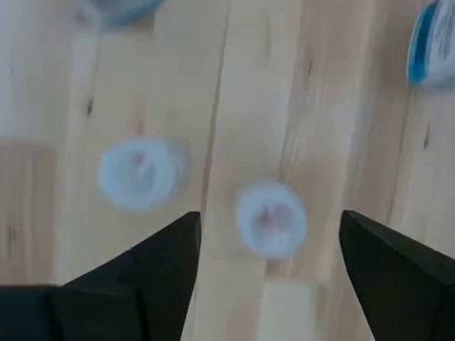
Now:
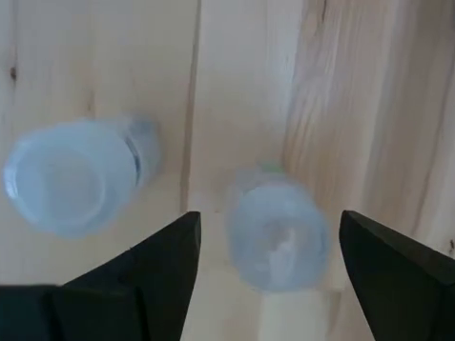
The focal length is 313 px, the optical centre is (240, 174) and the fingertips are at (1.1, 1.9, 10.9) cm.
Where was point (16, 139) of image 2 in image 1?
[85, 155]
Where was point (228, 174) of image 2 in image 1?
[238, 186]
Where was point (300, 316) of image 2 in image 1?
[293, 307]
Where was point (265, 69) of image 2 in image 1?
[267, 110]
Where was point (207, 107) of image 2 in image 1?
[224, 136]
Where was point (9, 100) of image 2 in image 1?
[83, 128]
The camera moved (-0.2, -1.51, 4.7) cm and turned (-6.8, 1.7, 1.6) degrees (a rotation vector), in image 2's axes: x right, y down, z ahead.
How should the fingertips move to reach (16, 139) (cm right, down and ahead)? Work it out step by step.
Same point in image 1: (85, 155)
Lens distortion: small
Without the rotation = (85, 155) rotated by (6.8, -1.7, -1.6) degrees = (70, 121)
Shift in x = 70 - 16 = 54 px
Pixels from centre = 70 - 240 = -170 px
Depth = (focal length · move right - pixels from centre · move ahead) / shift = (313 · (-0.2) - (-170) · 4.7) / 54 = (-62.6 - (-799)) / 54 = 736.4 / 54 = 13.6 cm
Right of the camera ≈ -9.9 cm
Down from the camera ≈ -1.5 cm
From the fingertips = (right, down, depth) - fingertips = (-9.9, -1.5, 13.6) - (1.1, 1.9, 10.9) = (-11.0, -3.4, 2.7) cm
Would the fingertips close on that exact spot? no
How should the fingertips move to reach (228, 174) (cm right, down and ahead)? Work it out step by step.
Same point in image 1: (238, 186)
Lens distortion: small
Without the rotation = (238, 186) rotated by (6.8, -1.7, -1.6) degrees = (228, 149)
Shift in y = 149 - 174 = -25 px
Pixels from centre = 149 - 174 = -25 px
Depth = (focal length · move down - pixels from centre · move ahead) / shift = (313 · (-1.51) - (-25) · 4.7) / (-25) = (-472.63 - (-117.5)) / (-25) = -355.13 / (-25) = 14.2 cm
Right of the camera = (x - centre x) · depth / focal length = (228 - 240) · 14.2 / 313 = -0.5 cm
Down from the camera = (y - centre y) · depth / focal length = (174 - 174) · 14.2 / 313 = 0.0 cm
From the fingertips = (right, down, depth) - fingertips = (-0.5, 0.0, 14.2) - (1.1, 1.9, 10.9) = (-1.6, -1.9, 3.3) cm
Would the fingertips close on that exact spot? no
